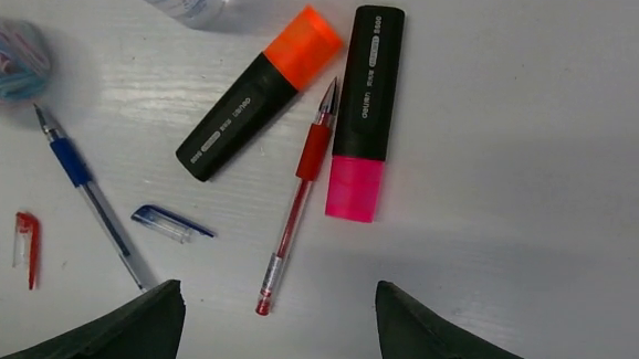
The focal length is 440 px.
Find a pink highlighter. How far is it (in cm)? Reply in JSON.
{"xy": [359, 148], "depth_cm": 21.6}
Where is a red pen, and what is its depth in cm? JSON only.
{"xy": [321, 129], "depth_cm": 22.6}
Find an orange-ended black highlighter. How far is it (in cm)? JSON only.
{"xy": [283, 69], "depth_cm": 21.4}
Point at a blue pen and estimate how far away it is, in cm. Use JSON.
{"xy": [60, 145], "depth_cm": 25.1}
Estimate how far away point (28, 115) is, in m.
0.259
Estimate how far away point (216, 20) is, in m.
0.229
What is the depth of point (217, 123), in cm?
22.7
